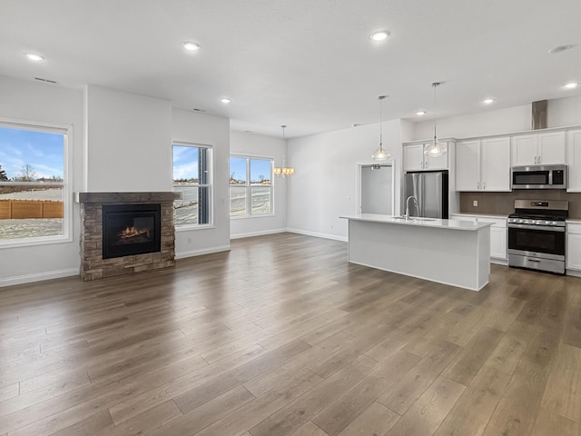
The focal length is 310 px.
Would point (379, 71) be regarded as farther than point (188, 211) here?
No

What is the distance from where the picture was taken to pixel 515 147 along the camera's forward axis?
5.92 m

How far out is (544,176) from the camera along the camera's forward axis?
5.57m

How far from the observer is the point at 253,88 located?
517cm

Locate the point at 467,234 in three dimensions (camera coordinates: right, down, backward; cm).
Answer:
(255, 24, -451)

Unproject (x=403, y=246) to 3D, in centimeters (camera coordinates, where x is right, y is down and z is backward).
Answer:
(190, 48, -527)

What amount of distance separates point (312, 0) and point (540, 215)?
5.53 m

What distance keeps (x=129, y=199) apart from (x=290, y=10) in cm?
407

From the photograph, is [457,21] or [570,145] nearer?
[457,21]

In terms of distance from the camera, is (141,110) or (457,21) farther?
(141,110)

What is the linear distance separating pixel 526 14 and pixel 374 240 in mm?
3688

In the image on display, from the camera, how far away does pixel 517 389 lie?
227cm

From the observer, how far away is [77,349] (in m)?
2.84

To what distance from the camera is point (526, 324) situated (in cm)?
334

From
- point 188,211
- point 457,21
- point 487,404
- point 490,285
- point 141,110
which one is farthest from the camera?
point 188,211

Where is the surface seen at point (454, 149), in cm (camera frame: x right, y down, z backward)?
(350, -146, -667)

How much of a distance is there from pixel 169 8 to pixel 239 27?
0.68 m

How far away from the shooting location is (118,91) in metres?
5.27

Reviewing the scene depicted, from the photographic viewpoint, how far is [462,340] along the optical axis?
3.01m

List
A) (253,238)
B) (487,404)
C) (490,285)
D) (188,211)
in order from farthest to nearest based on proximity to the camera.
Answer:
(253,238)
(188,211)
(490,285)
(487,404)

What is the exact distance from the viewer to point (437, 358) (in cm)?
269

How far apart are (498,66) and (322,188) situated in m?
5.54

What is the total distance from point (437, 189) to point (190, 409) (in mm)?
6269
